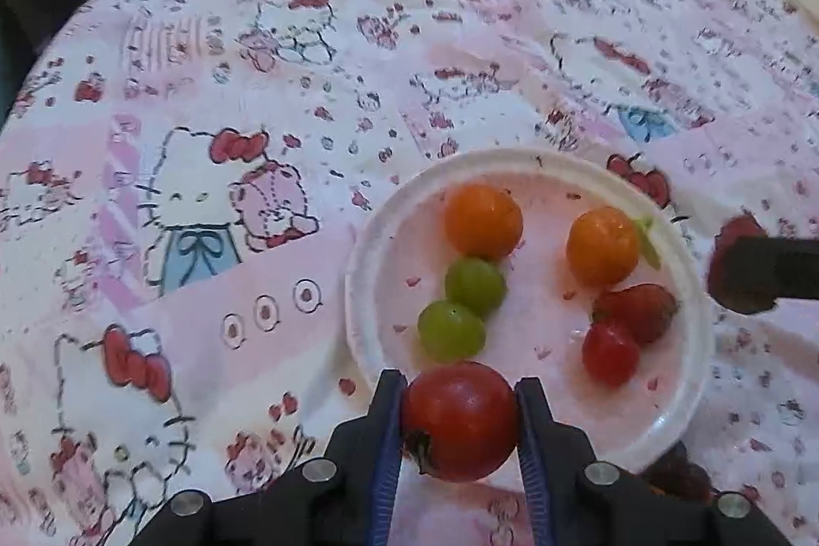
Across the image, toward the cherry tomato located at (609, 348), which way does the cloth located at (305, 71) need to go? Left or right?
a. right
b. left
a
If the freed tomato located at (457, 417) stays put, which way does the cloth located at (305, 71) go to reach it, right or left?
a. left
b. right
b
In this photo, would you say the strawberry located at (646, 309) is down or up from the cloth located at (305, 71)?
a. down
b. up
a
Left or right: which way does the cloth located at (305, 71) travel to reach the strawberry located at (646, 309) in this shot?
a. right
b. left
a
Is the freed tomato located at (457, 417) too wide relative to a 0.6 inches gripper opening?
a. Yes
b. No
a
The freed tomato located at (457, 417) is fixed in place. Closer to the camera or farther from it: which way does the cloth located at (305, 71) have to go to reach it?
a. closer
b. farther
a
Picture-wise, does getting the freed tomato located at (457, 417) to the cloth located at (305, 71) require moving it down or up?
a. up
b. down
a
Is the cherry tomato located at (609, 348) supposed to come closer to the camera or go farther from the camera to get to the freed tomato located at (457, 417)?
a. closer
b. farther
a
